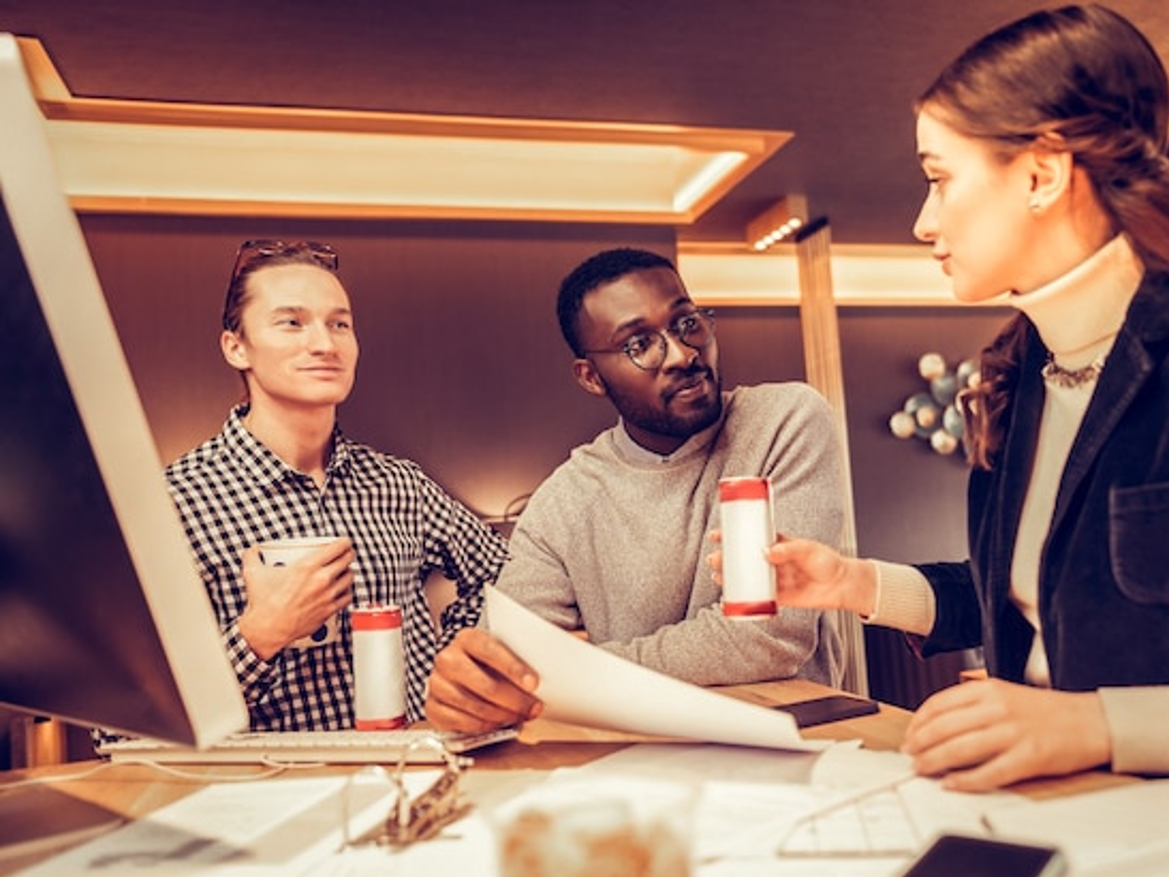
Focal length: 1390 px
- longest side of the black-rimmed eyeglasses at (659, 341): 0.18 meters
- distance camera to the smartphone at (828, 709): 1.26 meters
